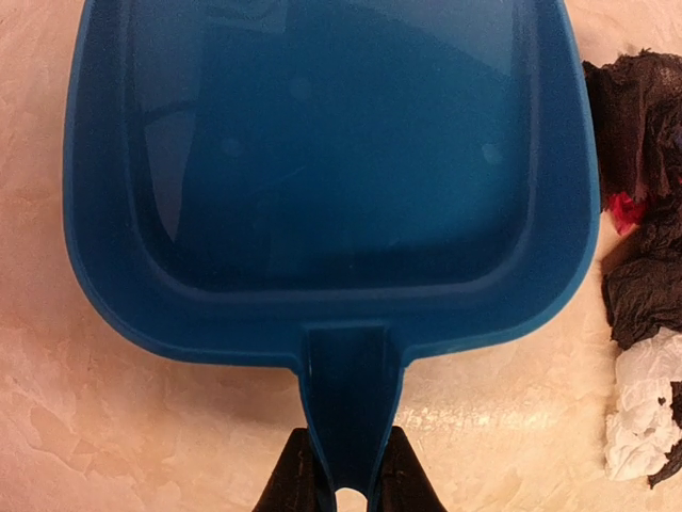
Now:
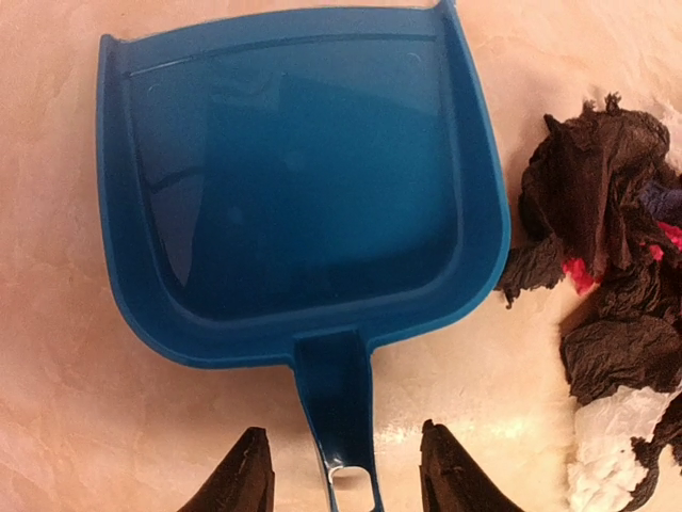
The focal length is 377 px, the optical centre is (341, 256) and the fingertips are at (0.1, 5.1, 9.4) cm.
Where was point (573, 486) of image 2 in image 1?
[612, 440]
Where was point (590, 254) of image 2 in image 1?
[632, 183]
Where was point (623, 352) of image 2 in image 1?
[664, 292]
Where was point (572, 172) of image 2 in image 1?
[611, 107]
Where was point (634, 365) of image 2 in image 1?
[675, 306]
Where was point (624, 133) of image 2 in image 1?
[658, 70]
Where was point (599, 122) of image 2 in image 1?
[633, 62]
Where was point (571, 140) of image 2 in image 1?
[609, 76]
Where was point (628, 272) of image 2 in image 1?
[667, 205]
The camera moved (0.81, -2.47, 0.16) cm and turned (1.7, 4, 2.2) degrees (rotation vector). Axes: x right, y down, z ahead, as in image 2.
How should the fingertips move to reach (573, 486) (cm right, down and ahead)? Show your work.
Match in image 1: (612, 440)
Lens distortion: too large to triangulate
Depth by eye ≈ 12.8 cm
Right of the camera ≈ 10.7 cm
Down from the camera ≈ 10.6 cm
From the fingertips = (right, down, depth) - fingertips = (10.7, 10.6, 12.8) - (0.1, 5.1, 9.4) = (10.6, 5.5, 3.4) cm
Between the fingers? no
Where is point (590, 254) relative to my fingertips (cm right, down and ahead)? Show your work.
Match in image 1: (632, 183)
Lens distortion: too large to triangulate
Depth by eye ≈ 10.1 cm
Right of the camera ≈ 7.8 cm
Down from the camera ≈ -0.1 cm
From the fingertips = (right, down, depth) - fingertips = (7.8, -0.1, 10.1) - (0.1, 5.1, 9.4) = (7.7, -5.2, 0.7) cm
Between the fingers? no
